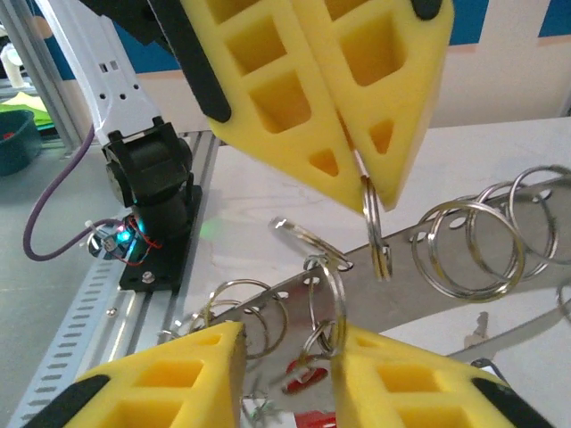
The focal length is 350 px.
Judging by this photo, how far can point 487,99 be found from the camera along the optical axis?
69.9 cm

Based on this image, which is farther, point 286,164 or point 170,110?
point 170,110

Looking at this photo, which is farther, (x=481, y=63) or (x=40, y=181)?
(x=481, y=63)

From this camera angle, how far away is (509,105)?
27.93 inches

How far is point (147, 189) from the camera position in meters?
0.37

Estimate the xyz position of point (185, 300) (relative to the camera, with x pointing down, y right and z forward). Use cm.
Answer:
(9.4, -10.6, 37.7)

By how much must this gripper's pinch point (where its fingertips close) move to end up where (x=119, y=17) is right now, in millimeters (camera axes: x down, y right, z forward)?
(-94, -52, 12)

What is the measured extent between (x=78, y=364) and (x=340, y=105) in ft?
1.21

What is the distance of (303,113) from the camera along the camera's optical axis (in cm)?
7.4

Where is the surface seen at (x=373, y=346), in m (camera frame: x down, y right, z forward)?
(0.029, 0.020, 0.076)

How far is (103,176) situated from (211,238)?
11.02 inches

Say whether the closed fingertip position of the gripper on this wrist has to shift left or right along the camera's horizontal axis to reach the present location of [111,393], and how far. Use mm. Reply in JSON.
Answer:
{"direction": "left", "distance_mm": 30}

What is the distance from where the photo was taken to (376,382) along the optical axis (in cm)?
6.2

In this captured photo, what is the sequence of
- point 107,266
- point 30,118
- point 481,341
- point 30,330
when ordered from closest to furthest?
point 481,341, point 30,330, point 107,266, point 30,118

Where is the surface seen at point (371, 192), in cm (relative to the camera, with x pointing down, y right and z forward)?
(-0.5, 1.8, 7.3)

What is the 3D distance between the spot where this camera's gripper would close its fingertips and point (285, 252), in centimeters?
33.0

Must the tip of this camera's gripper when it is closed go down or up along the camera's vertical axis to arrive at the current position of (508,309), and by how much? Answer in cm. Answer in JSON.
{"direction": "down", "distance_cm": 6.0}

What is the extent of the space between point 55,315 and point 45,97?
45.0cm

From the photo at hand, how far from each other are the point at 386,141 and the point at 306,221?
399mm

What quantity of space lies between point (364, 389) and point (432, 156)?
57.8cm

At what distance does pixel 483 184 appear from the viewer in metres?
0.51

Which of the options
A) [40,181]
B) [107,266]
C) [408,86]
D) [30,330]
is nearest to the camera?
[408,86]

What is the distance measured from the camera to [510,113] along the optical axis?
2.358ft

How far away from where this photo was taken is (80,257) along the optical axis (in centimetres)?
44.4

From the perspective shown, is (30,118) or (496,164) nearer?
(496,164)

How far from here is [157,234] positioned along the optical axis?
43.0cm

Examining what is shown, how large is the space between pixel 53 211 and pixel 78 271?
0.538 feet
